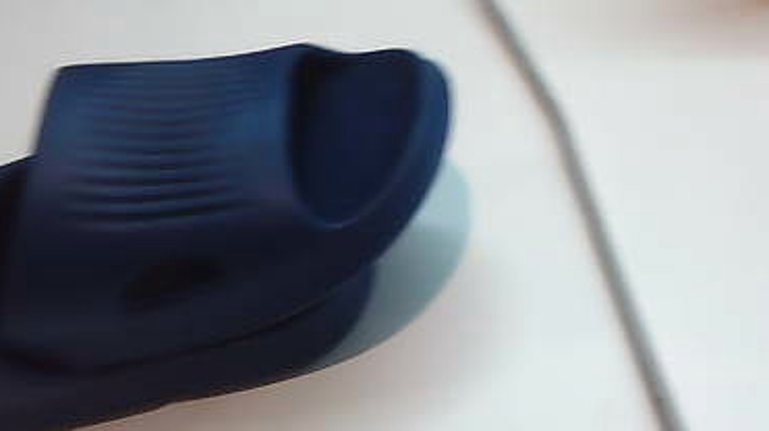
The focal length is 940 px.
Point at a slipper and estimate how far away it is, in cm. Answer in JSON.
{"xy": [187, 233], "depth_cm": 32.3}
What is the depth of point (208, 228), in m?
0.323
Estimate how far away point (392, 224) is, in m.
0.333
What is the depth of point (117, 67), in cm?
36.3
